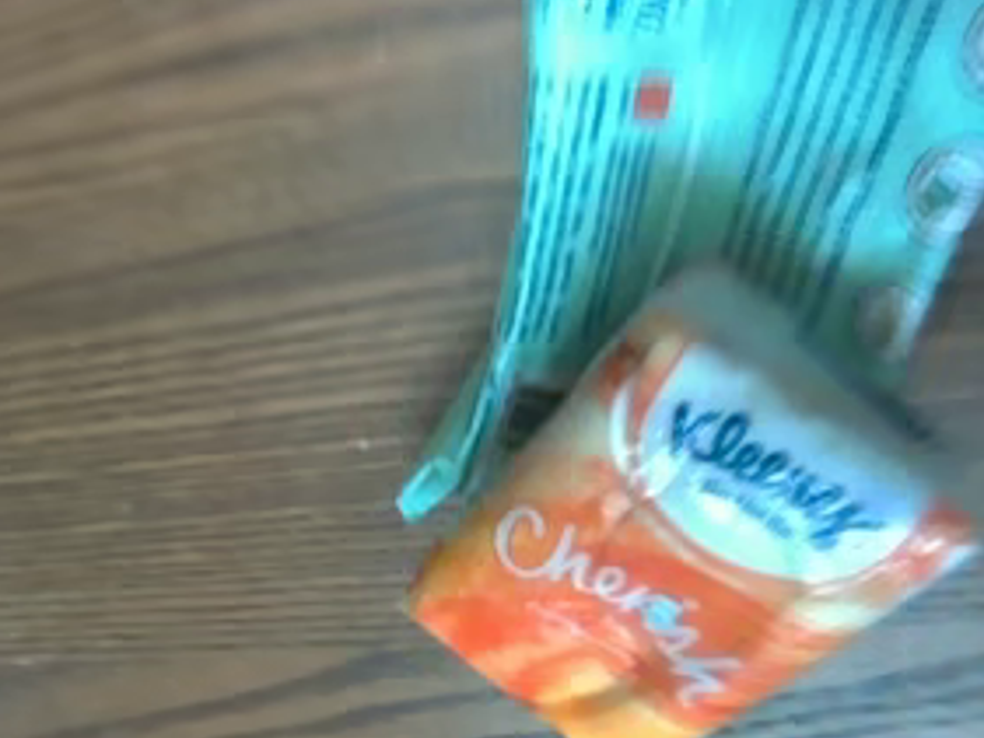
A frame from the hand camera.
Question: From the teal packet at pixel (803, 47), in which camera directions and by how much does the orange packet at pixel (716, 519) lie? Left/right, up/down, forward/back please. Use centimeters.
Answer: left: 1.0, down: 6.3, forward: 0.4

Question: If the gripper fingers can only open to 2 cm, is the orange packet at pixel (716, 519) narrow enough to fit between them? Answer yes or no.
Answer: no

